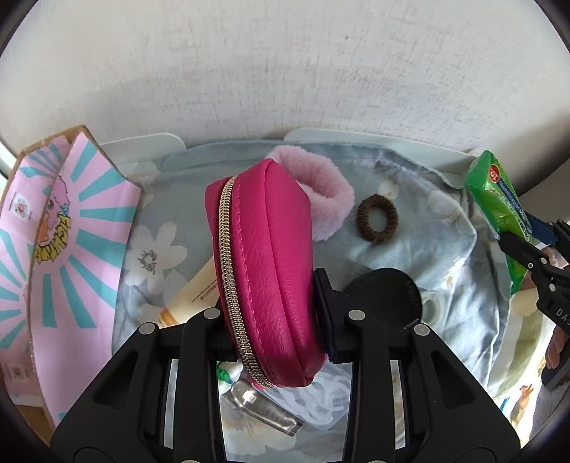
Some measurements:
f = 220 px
Query: Looking at this photo, what's the depth of the spot at (239, 234)?
Result: Approx. 3.3 inches
Query: Looking at this photo, what's the depth of the spot at (302, 118)?
Result: Approx. 8.2 inches
Query: Looking at this photo, what's the depth of the spot at (317, 258)?
Result: Approx. 8.0 inches
Query: Looking at this photo, what's the depth of the spot at (233, 69)?
Result: Approx. 5.7 inches
Query: Looking at this photo, what's the depth of the spot at (367, 247)?
Result: Approx. 8.3 inches
Query: Looking at this photo, what's the depth of the spot at (175, 328)?
Result: Approx. 3.0 inches
